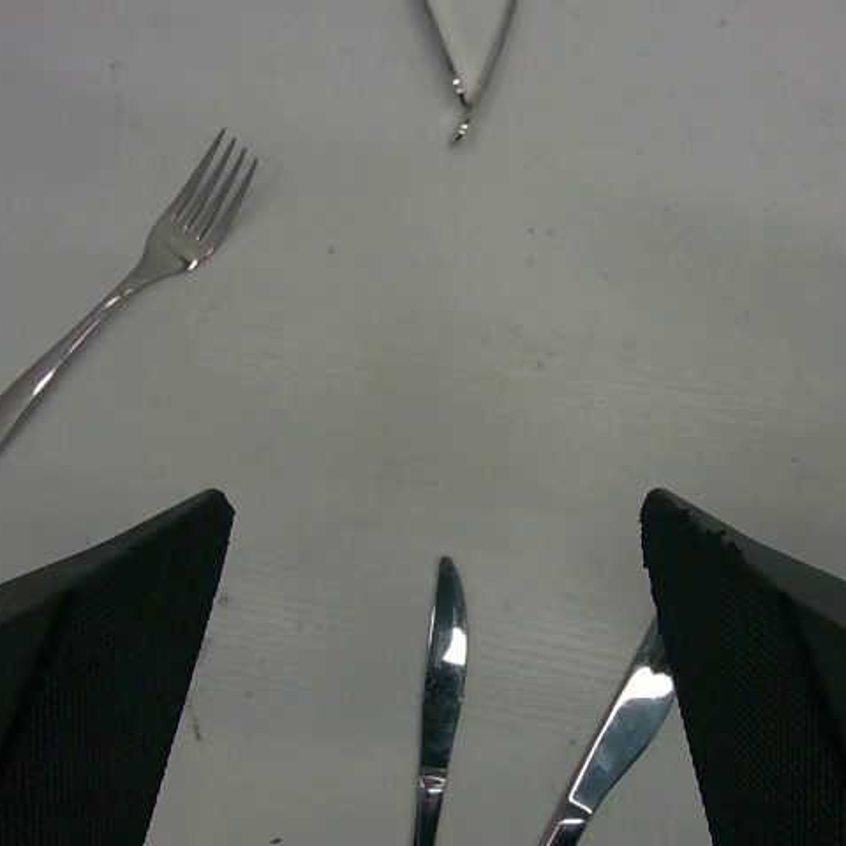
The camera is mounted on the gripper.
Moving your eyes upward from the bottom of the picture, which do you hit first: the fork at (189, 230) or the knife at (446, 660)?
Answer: the knife
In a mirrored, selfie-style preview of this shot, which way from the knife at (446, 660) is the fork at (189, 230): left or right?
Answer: right
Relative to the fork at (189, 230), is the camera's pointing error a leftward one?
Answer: no
